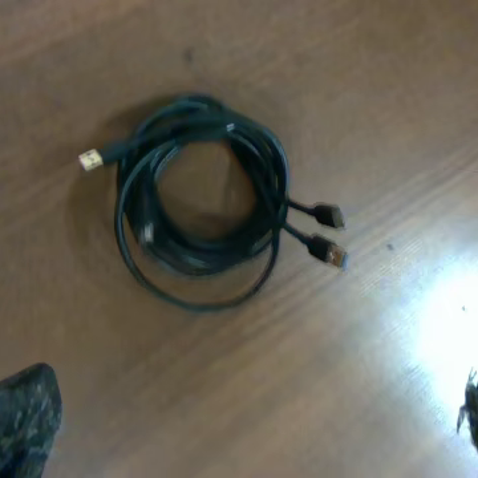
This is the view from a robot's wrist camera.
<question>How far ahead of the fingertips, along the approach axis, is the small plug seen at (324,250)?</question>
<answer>8.2 inches.</answer>
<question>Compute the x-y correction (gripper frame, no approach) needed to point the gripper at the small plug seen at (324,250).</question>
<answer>1.4 inches right / 2.9 inches down.</answer>
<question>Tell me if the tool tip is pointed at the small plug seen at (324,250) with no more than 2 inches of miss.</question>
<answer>No.</answer>
